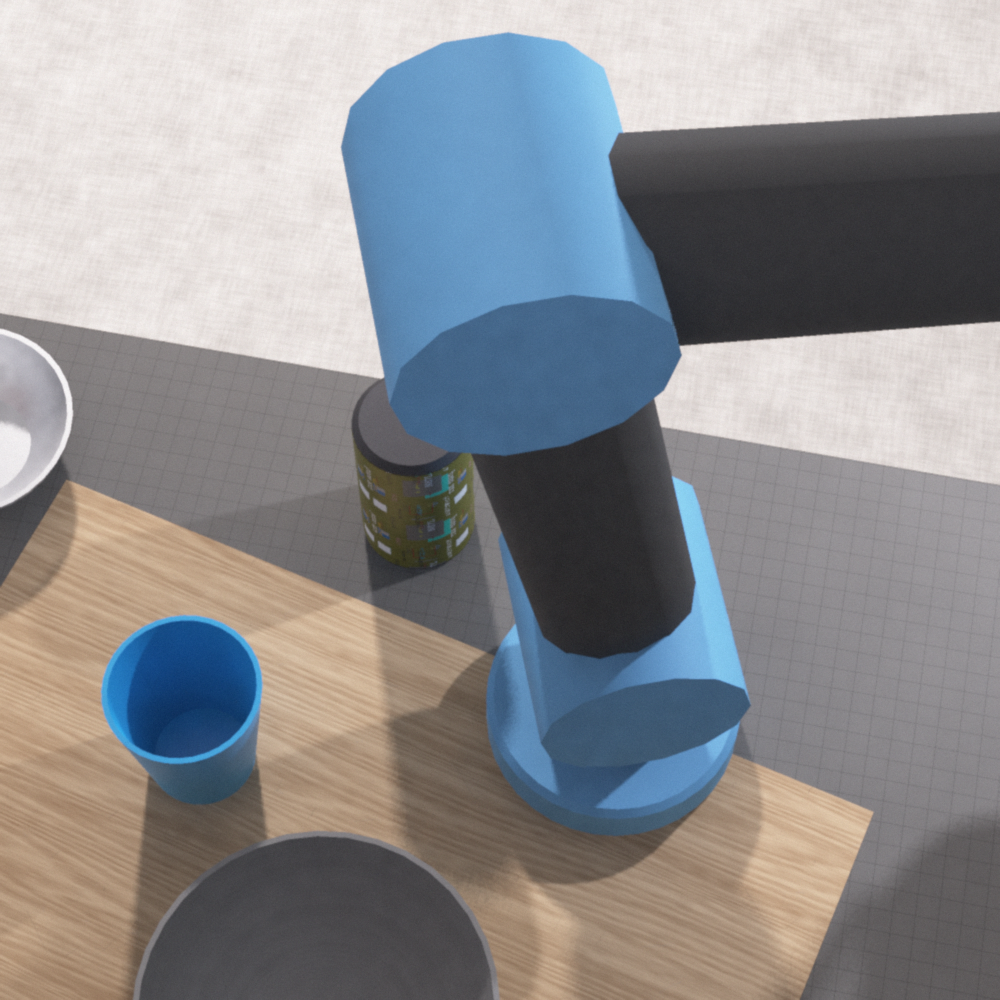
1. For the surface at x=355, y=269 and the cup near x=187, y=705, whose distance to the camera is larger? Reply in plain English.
The surface at x=355, y=269, by depth.
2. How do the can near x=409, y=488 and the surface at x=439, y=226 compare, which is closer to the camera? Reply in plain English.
The surface at x=439, y=226, I think.
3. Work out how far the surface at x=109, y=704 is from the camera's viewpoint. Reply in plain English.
1.19 meters or so.
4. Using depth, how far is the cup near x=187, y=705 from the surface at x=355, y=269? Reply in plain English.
1.30 meters or so.
